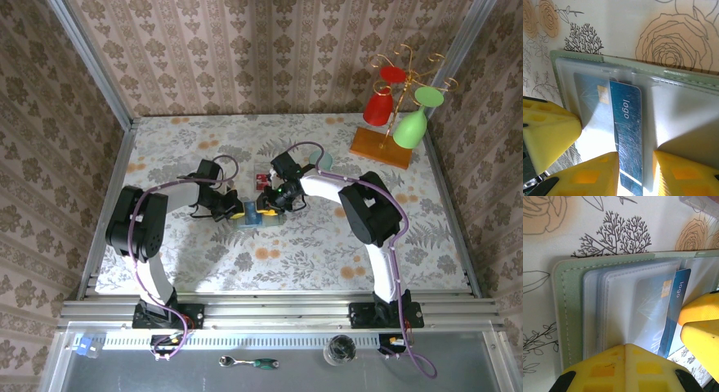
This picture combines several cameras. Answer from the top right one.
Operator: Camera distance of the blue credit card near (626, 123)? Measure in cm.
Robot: Depth: 9.4cm.
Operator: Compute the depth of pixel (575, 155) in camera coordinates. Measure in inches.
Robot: I'd say 7.9in.
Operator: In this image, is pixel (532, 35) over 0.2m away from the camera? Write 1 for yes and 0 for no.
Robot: 0
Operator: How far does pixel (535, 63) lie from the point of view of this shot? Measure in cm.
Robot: It's 17.8cm away.
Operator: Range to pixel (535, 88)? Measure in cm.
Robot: That's 20.9cm.
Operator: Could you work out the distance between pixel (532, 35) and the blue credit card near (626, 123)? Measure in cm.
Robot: Straight line: 13.0cm.
